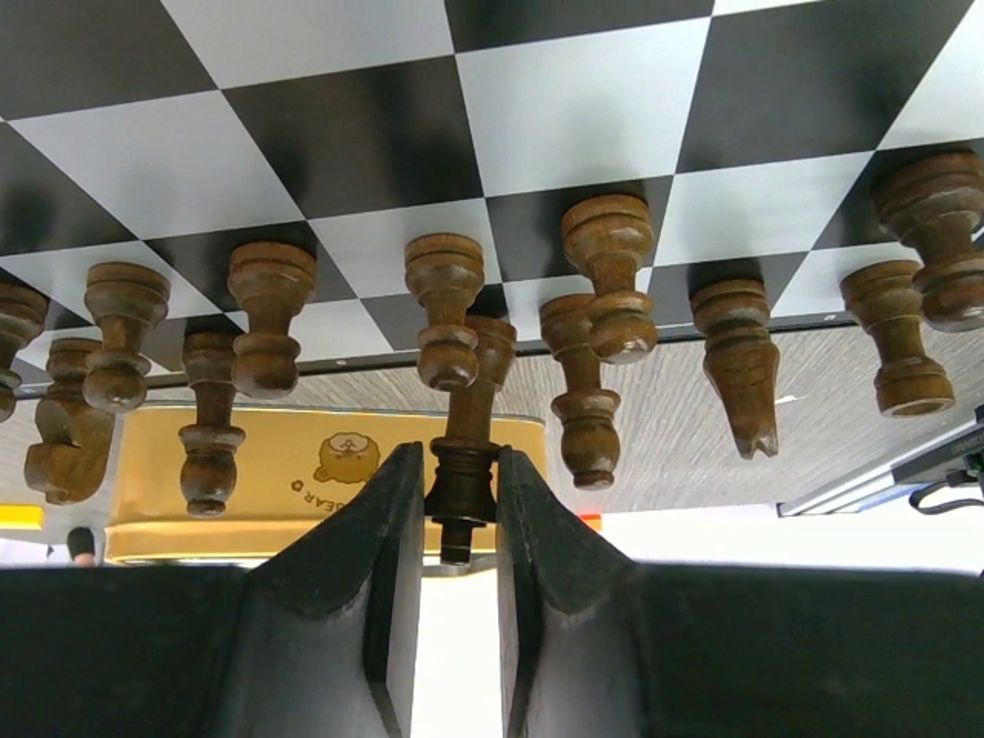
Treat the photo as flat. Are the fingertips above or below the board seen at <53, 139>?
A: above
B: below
B
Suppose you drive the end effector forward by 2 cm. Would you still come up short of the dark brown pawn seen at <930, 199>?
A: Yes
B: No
B
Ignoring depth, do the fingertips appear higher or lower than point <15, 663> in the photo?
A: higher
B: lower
A
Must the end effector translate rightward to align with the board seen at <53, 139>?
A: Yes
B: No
B
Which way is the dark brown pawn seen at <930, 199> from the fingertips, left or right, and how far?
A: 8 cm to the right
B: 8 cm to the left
A
